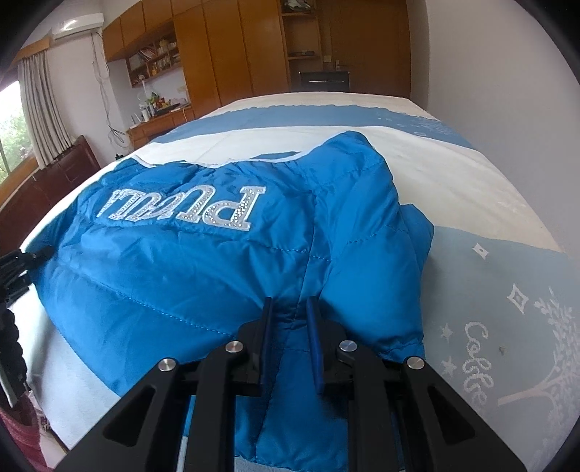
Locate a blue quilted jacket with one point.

(203,254)

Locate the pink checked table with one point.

no pink checked table in this image

